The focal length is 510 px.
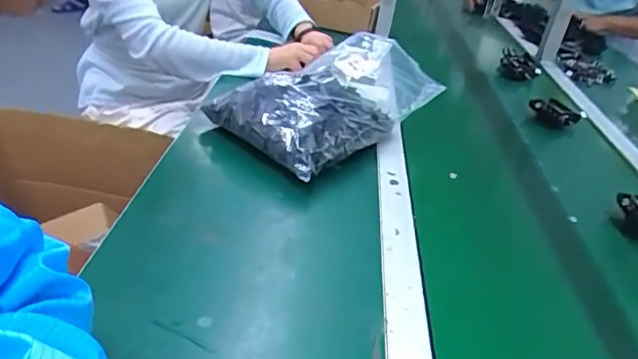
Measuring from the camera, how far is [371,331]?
0.481m

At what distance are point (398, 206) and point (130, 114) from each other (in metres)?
0.754

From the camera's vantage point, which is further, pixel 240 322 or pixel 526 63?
pixel 526 63

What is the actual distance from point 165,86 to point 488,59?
1.421 metres

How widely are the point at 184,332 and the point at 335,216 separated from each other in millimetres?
246

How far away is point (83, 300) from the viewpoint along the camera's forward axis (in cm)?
34.7

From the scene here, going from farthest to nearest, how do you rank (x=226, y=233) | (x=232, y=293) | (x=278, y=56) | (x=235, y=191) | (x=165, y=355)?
(x=278, y=56)
(x=235, y=191)
(x=226, y=233)
(x=232, y=293)
(x=165, y=355)

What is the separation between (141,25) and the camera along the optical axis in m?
0.966

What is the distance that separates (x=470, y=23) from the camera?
200.5 cm

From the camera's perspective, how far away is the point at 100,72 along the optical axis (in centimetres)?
117.5

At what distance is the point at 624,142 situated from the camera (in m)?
1.066

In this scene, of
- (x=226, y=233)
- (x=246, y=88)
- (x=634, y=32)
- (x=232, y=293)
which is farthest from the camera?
(x=634, y=32)

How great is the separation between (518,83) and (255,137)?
0.784 metres

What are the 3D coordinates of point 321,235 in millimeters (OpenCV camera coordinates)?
(3, 66, 598)

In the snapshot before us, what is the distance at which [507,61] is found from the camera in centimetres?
121.7

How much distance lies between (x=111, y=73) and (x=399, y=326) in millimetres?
966

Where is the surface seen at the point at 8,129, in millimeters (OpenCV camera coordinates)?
(-722, -117, 1184)

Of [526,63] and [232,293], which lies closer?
[232,293]

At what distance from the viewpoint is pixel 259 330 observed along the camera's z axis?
466 millimetres

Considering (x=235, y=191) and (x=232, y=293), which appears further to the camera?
(x=235, y=191)

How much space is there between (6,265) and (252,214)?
332mm

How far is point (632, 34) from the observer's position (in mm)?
1664

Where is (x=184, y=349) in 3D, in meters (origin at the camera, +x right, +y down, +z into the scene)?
(-0.116, 0.147, 0.441)
